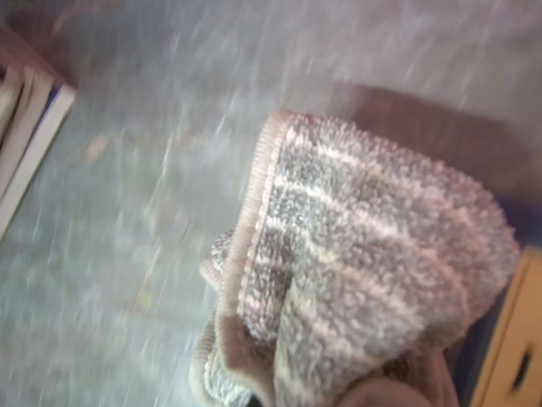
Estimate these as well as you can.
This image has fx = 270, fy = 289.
I want to know how far the spot at 489,67 is from the camera. Measure in millimetres. Just the number.
Answer: 93
How far into the scene is the spot at 116,316, counting from the camera (millimetres)? Just the number.
Answer: 164
From this vantage point, how far off is the spot at 326,252 (millimetres)? Just the number.
Answer: 64
The spot at 82,397 and the spot at 210,206: which of them is farther from the lens?
Answer: spot at 82,397
how far away is the spot at 224,16 from the camera in this shot
Measure in millimetres. Just the number.
Answer: 158
Report the depth value at the spot at 168,142. Measure in millimetres. Just the number.
Answer: 164
